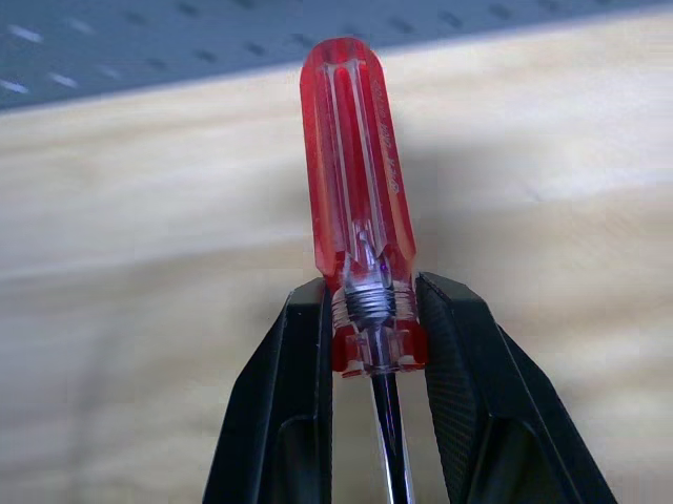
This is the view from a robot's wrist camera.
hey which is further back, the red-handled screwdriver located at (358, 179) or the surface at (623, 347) the surface at (623, 347)
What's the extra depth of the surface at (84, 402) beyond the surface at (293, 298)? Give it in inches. 2.7 inches
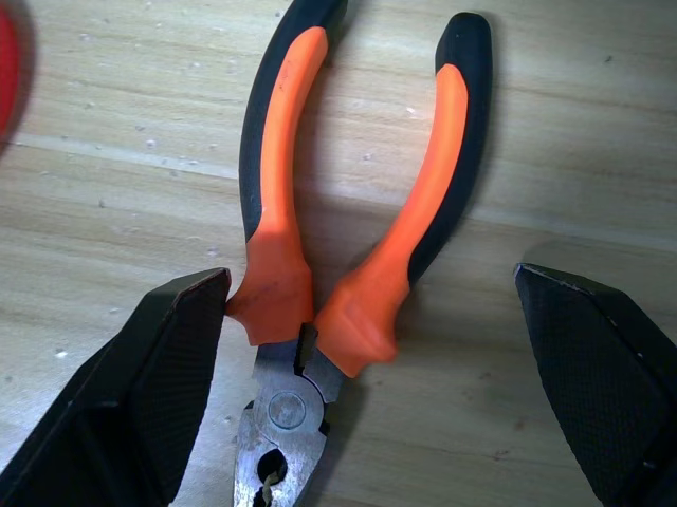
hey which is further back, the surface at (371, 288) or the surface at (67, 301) the surface at (67, 301)
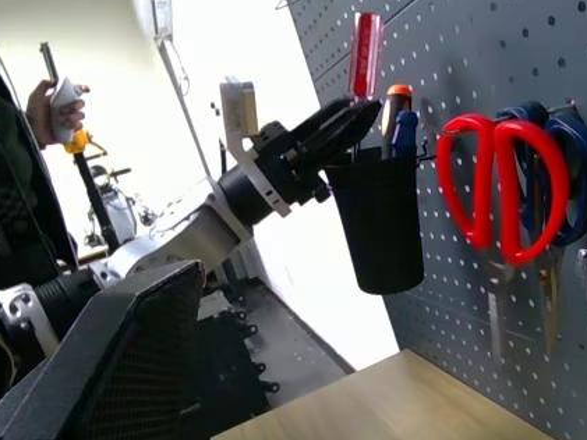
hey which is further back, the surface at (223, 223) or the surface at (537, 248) the surface at (223, 223)
